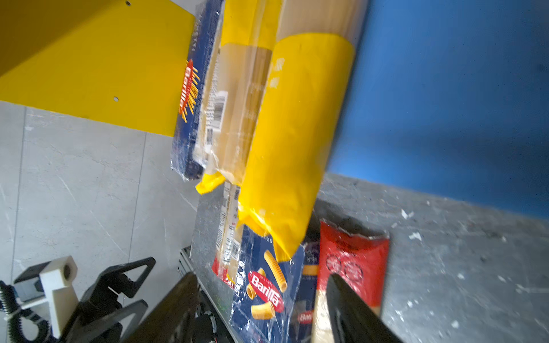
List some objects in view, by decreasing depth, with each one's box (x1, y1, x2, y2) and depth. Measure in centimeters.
blue Barilla pasta box: [230, 227, 307, 343], 31.2 cm
blue Barilla pasta box: [171, 0, 223, 180], 29.2 cm
yellow panel: [0, 0, 194, 136], 28.1 cm
blue Barilla pasta box: [289, 242, 320, 343], 26.8 cm
red snack bag: [312, 220, 389, 343], 23.8 cm
yellow pasta bag: [197, 0, 282, 194], 19.0 cm
yellow pasta bag: [239, 0, 367, 262], 13.2 cm

